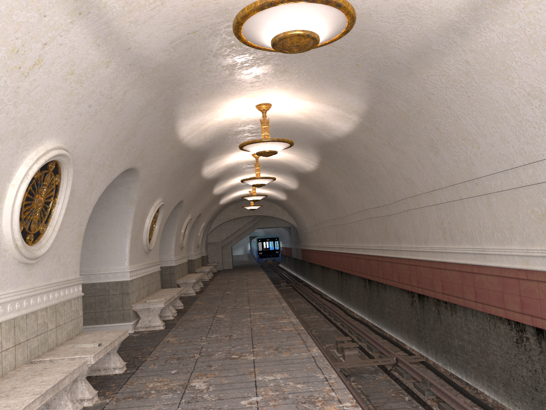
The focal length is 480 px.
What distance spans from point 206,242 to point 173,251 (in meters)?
13.0

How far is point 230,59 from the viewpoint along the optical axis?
6361mm

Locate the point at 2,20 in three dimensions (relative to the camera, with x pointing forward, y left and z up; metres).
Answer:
(3.16, 1.77, 1.21)

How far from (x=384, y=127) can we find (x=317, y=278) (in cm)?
1652

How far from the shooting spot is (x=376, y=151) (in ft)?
30.4

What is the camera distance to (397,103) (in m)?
6.98

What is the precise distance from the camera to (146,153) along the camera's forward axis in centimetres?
785

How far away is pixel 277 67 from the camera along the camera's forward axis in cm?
694

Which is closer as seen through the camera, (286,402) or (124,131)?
(286,402)

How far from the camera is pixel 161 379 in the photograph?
5.63 meters

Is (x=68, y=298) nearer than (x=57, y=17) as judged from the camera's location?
No

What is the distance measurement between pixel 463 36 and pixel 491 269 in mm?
3385

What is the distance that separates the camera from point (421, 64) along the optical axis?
5.70 m

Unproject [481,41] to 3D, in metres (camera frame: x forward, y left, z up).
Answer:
(4.70, -2.03, 1.59)

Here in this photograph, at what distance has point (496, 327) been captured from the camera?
6822 millimetres

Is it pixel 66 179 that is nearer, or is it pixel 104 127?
pixel 66 179

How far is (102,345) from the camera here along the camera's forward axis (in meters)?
5.32

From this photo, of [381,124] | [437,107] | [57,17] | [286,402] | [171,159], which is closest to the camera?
[57,17]

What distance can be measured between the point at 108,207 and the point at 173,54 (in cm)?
426

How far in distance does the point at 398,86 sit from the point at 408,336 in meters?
6.24

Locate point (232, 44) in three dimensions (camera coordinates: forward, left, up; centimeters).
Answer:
(591, 50, 196)

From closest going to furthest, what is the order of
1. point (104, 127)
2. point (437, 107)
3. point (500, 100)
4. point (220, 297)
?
point (500, 100) → point (104, 127) → point (437, 107) → point (220, 297)

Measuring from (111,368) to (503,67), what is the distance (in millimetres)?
5645
